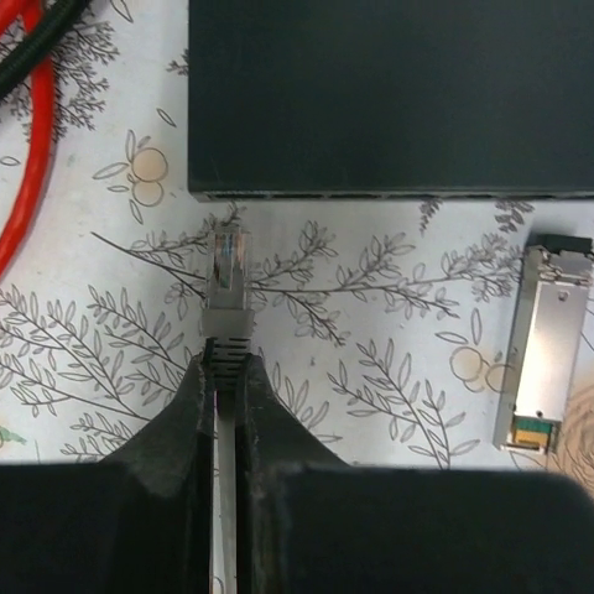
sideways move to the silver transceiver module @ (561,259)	Right 86 mm.
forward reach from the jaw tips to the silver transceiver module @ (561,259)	14 mm.
